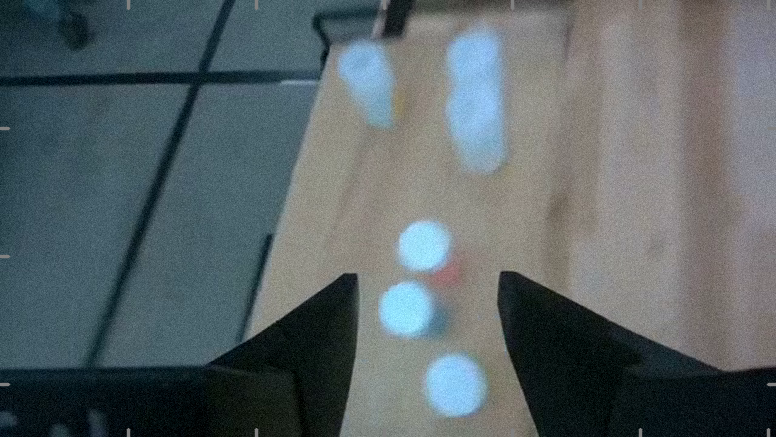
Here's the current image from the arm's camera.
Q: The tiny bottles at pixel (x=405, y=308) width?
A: 2.8 centimetres
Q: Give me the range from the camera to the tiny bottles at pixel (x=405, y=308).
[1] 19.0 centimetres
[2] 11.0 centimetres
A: 1
